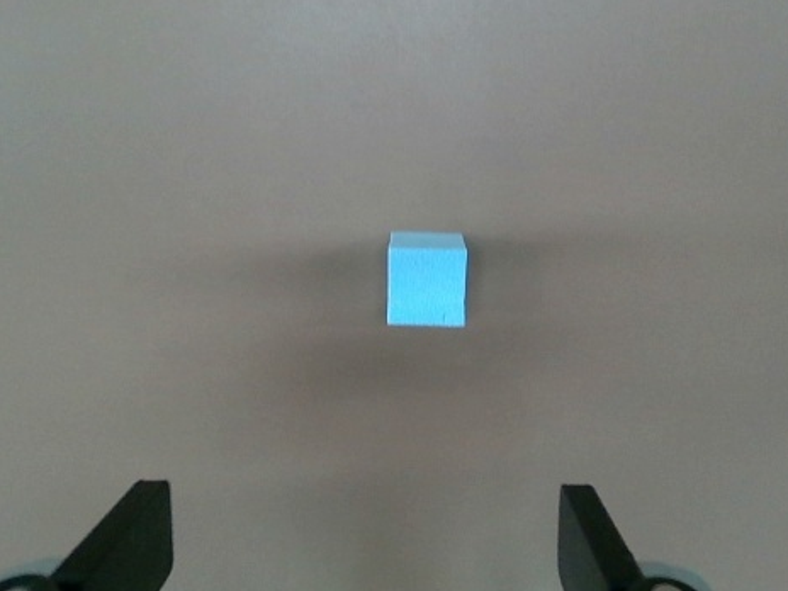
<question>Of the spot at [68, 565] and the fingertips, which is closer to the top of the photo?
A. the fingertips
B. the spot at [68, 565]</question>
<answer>A.</answer>
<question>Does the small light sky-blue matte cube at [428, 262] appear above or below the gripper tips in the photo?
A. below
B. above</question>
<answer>B.</answer>
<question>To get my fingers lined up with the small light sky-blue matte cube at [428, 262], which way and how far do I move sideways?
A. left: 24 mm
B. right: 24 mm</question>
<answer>B.</answer>
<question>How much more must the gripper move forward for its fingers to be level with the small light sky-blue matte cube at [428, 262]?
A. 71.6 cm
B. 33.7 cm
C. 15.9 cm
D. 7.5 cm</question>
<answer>B.</answer>
